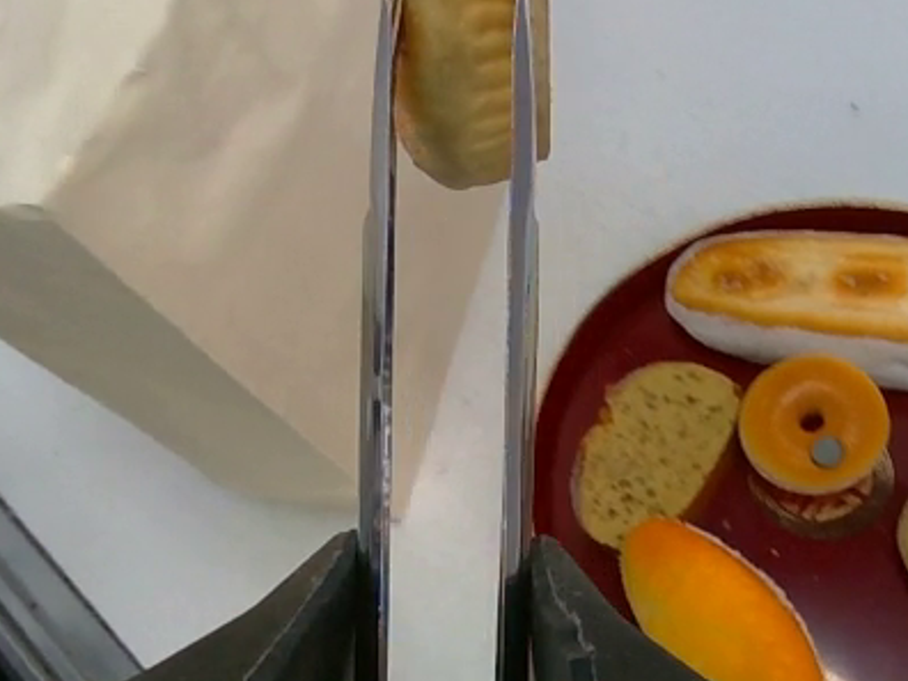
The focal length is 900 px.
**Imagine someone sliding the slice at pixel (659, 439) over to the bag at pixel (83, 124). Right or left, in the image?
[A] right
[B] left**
[B]

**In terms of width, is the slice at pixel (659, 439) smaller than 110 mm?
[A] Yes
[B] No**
[A]

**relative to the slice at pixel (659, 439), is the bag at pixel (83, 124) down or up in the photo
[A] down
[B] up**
[B]

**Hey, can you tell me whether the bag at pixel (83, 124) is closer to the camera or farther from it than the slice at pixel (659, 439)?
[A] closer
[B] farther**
[A]

